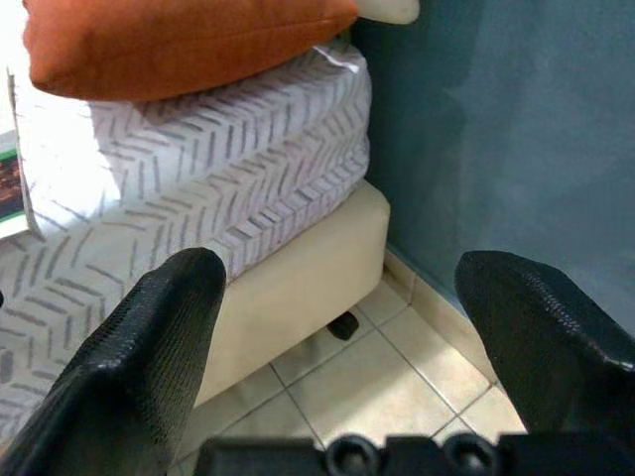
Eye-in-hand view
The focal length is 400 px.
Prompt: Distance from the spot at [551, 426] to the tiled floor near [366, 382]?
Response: 0.635 meters

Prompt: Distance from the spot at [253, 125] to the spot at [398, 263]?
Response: 0.452 meters

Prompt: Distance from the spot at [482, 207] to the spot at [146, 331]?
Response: 0.493 meters

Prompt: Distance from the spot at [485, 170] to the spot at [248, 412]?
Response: 0.508 meters

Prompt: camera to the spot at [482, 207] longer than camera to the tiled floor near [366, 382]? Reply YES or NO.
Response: NO

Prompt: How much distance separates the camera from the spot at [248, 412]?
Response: 0.648 meters

